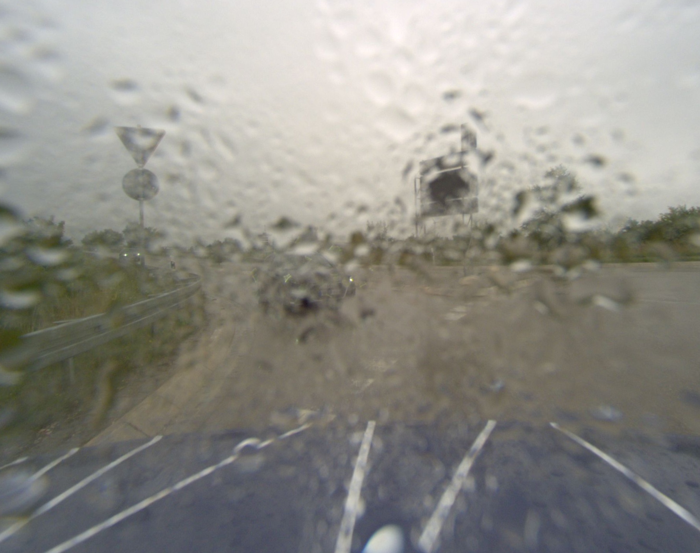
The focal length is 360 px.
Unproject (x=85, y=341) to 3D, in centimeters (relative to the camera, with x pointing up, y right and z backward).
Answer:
(-60, -246, -359)

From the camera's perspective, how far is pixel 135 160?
21.5ft

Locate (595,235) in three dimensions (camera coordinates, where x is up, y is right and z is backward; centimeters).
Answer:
(312, 1881, -2581)

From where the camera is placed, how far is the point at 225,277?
69.8ft

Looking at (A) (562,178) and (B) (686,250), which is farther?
(A) (562,178)

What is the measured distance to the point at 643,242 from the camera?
23036 mm

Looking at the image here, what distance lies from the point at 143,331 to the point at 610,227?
2888 centimetres

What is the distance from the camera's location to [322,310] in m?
8.31

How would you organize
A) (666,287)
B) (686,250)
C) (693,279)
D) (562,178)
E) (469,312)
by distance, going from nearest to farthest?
(469,312), (666,287), (693,279), (686,250), (562,178)

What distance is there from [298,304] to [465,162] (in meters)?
7.38

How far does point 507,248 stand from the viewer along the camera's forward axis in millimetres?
27067

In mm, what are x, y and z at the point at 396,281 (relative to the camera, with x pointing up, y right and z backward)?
(-165, 1736, -13016)

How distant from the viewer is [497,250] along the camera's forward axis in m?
28.3

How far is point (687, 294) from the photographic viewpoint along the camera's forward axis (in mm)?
8161

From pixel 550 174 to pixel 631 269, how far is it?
1014 cm

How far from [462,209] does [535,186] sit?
1618cm

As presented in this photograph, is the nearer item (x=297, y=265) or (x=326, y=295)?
(x=326, y=295)

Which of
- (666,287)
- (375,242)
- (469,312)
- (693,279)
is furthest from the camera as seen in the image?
(375,242)

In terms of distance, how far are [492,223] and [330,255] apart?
16051mm

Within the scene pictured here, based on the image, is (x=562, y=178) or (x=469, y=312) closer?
(x=469, y=312)

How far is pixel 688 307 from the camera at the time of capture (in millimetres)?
6955

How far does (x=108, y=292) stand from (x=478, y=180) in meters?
15.7

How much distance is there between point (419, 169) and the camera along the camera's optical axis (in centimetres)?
1285
